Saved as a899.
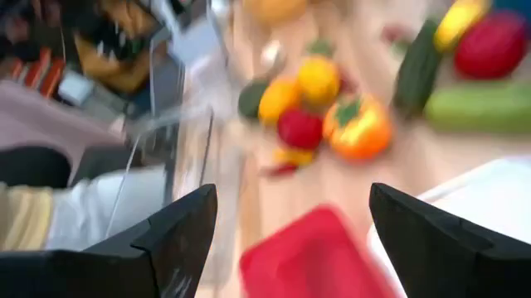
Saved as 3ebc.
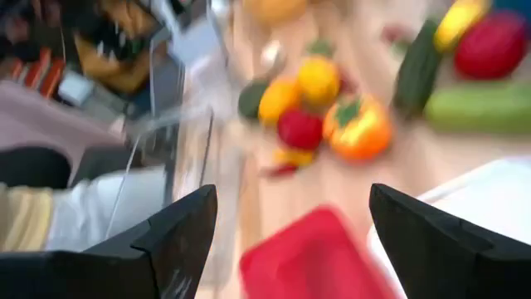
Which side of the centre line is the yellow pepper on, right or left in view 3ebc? right
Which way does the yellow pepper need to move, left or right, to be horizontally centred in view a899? left
